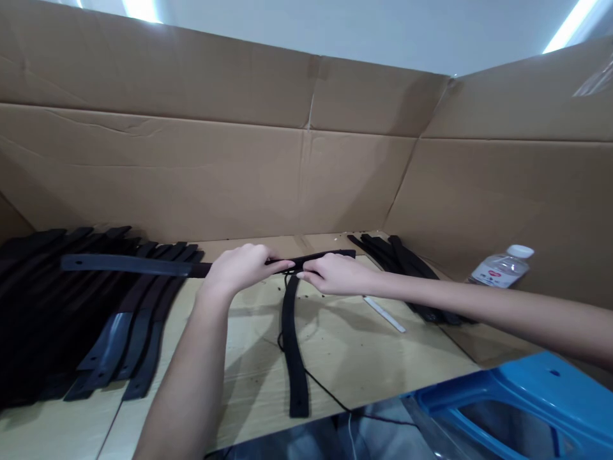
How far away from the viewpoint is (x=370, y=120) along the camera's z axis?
0.55m

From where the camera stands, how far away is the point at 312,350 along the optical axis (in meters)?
0.34

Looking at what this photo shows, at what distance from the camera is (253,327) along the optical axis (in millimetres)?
379

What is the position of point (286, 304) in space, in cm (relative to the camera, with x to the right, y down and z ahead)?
(-4.3, 21.6, 43.3)

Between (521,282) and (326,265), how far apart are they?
46.5cm

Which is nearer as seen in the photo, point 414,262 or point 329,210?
point 414,262

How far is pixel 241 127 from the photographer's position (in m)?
0.51

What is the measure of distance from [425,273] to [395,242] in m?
0.17

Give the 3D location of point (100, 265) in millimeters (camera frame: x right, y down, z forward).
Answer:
(-265, 61, 251)

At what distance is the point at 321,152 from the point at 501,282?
582 mm

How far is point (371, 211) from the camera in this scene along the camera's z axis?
2.525 feet

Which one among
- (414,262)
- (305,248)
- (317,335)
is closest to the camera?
(317,335)

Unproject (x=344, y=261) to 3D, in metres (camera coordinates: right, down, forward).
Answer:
(0.052, 0.058, 0.274)

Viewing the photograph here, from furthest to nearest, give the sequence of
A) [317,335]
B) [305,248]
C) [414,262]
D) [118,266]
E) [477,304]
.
[305,248] > [414,262] > [317,335] > [118,266] > [477,304]

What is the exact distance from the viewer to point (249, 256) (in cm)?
26.6

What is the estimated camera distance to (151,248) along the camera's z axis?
52.7 cm

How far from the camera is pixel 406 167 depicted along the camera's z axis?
67.4 cm

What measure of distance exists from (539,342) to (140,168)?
803 mm

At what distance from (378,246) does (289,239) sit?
30.8 centimetres

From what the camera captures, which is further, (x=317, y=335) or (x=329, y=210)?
(x=329, y=210)

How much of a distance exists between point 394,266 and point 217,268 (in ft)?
1.60

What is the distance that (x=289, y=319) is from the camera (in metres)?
0.40
